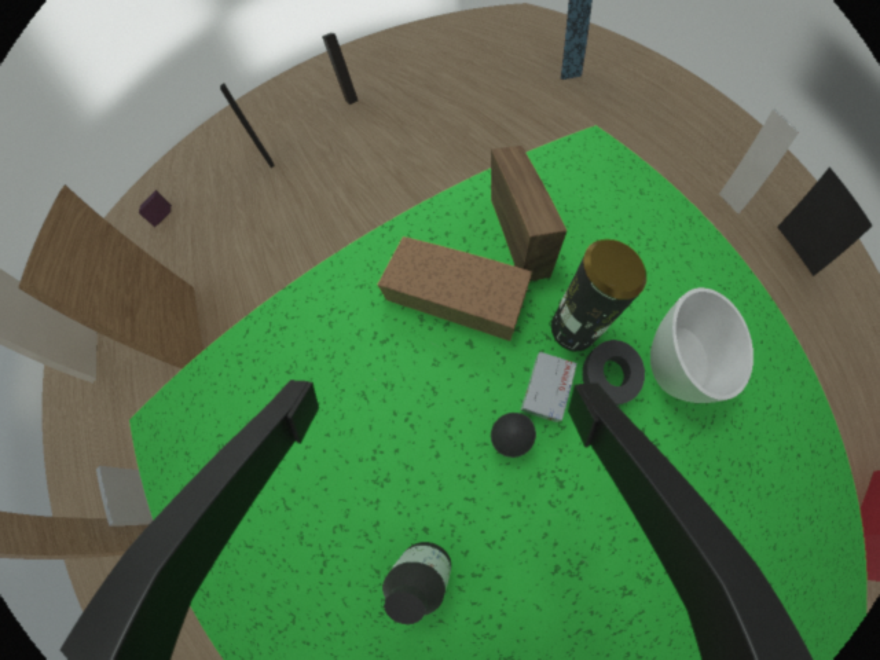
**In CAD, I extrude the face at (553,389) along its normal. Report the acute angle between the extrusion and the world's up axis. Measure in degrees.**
0

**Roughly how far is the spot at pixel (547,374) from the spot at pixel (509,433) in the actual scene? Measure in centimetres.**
7

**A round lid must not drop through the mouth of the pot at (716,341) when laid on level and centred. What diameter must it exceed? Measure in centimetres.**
11

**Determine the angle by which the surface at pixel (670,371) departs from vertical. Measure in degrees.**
7

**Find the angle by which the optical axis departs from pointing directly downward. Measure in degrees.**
22

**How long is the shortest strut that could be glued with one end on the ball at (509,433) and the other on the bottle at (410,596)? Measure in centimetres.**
11

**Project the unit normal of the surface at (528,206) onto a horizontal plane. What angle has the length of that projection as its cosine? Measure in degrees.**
90

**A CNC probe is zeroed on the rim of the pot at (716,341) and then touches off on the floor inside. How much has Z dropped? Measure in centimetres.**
7

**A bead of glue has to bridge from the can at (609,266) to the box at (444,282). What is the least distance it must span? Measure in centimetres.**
4

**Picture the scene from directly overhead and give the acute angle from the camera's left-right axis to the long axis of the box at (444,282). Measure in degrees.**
22

